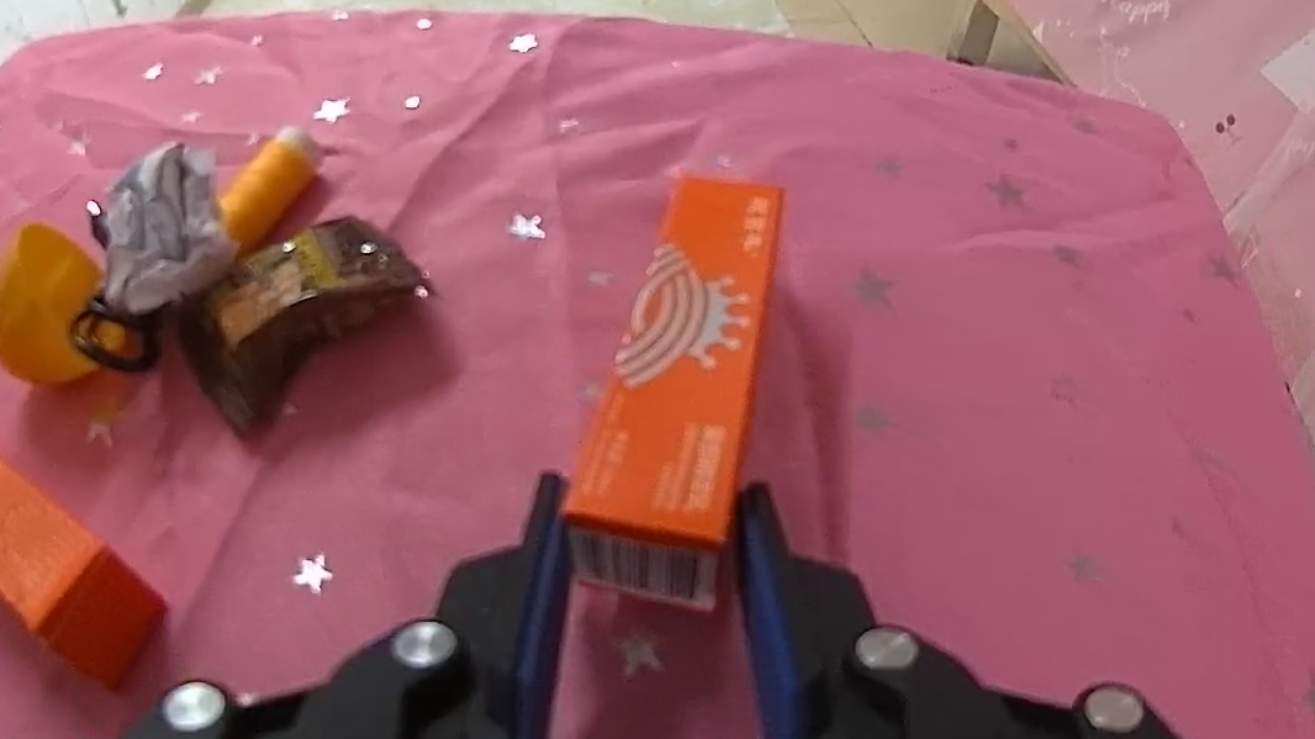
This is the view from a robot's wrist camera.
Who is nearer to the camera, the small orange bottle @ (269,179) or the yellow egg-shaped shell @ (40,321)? yellow egg-shaped shell
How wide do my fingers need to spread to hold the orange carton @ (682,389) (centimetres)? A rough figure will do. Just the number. 2
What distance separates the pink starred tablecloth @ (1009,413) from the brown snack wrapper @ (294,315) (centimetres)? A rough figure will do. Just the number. 16
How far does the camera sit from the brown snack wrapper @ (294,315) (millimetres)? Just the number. 151
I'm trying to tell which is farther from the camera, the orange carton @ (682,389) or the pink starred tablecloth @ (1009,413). pink starred tablecloth
